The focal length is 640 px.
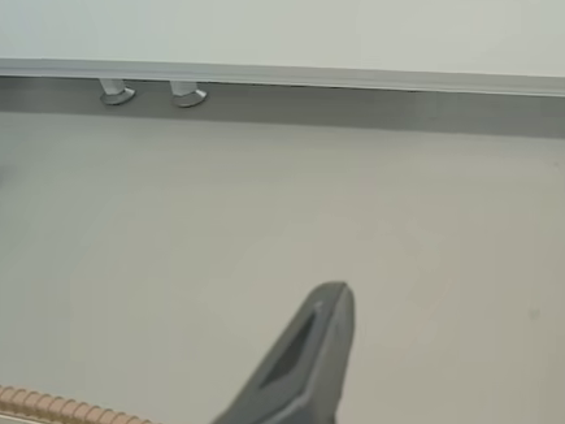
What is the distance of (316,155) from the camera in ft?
2.168

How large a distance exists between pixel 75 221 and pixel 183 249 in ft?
0.404

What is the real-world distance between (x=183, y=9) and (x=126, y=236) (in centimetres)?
21.6

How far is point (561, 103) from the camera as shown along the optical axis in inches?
25.28

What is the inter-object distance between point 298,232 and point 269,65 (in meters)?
0.177

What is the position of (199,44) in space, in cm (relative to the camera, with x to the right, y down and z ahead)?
(-7.5, -15.9, 66.5)

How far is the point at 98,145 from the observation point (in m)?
0.757

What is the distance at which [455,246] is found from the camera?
52.0 centimetres

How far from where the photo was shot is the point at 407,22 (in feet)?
1.853

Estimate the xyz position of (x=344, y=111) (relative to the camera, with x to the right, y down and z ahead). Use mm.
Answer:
(69, -109, 710)

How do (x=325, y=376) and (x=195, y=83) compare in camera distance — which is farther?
(x=195, y=83)

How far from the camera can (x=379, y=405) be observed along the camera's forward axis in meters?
0.429

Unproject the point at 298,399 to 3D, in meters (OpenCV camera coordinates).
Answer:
(0.002, 0.025, 0.085)

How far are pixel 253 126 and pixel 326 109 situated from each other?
0.080 metres

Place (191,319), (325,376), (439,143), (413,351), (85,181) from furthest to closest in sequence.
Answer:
1. (85,181)
2. (439,143)
3. (191,319)
4. (413,351)
5. (325,376)

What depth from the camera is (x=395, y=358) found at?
17.84 inches

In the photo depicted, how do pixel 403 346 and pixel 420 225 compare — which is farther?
pixel 420 225

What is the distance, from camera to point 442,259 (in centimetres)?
51.2

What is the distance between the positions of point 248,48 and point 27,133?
30.0 cm

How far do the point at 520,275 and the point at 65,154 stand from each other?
505mm

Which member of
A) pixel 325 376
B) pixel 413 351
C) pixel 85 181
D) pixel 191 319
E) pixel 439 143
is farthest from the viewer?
pixel 85 181

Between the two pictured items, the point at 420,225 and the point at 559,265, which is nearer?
the point at 559,265

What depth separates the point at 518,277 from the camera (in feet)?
1.564
